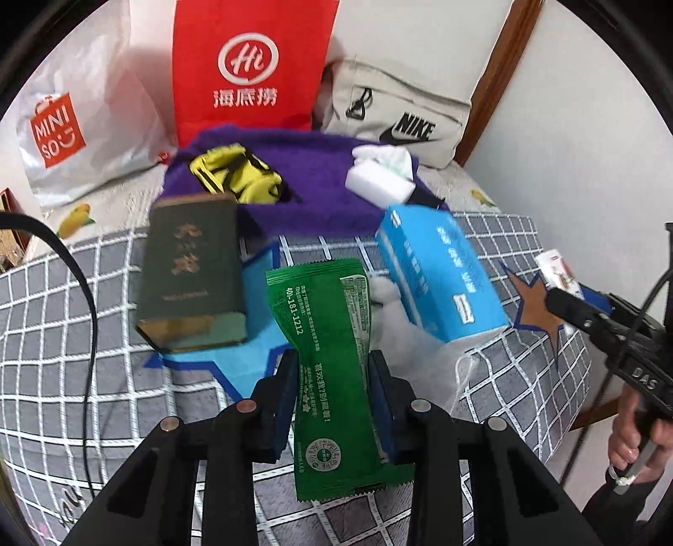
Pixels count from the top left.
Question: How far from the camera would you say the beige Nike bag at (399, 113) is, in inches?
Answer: Approximately 14.5 inches.

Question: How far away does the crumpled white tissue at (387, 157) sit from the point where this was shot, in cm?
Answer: Close to 33.9 centimeters.

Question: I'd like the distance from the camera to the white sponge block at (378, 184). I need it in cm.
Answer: About 30.4 centimeters from the camera.

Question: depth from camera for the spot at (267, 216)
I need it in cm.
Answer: 24.3 centimeters.

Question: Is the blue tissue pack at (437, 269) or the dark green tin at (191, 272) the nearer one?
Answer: Should be the dark green tin.

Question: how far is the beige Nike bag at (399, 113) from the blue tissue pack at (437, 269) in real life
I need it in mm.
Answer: Just about 331 millimeters.

